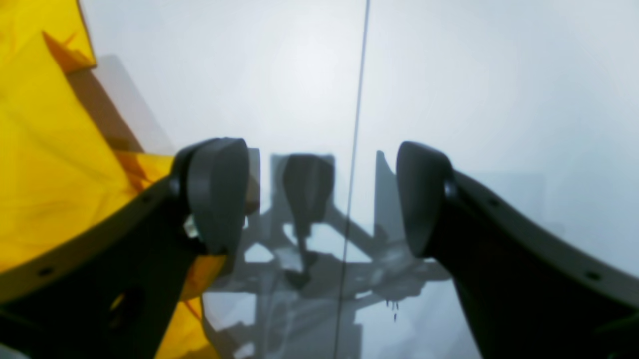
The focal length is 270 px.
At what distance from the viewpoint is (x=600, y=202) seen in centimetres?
16.5

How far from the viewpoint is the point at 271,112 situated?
5.67 inches

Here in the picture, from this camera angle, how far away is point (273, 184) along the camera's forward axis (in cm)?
15.3

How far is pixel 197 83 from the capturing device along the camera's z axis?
0.139 metres

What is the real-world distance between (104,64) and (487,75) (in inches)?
7.75

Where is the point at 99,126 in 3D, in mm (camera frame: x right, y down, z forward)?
(-115, -28, 141)

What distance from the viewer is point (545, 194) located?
16.2 centimetres

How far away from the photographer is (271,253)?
163mm

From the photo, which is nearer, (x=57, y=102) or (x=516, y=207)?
(x=57, y=102)

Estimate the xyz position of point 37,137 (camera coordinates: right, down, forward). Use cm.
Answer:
(-13.4, -2.0, 12.7)

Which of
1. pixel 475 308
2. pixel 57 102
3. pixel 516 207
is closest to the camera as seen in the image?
pixel 475 308

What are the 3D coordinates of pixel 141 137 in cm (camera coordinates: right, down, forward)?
(-9.5, -2.2, 14.4)

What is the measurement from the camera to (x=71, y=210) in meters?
0.146

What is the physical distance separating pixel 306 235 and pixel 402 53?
111mm

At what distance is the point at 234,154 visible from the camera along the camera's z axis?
93mm

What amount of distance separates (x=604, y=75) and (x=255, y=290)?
0.234m

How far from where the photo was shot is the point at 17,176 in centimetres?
13.9

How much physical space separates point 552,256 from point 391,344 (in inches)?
6.36

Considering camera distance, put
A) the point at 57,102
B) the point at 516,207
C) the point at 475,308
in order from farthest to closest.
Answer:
the point at 516,207, the point at 57,102, the point at 475,308

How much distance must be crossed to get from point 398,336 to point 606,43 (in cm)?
20.9

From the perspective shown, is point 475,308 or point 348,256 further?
point 348,256

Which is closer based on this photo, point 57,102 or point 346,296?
point 57,102

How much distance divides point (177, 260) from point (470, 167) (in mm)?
151
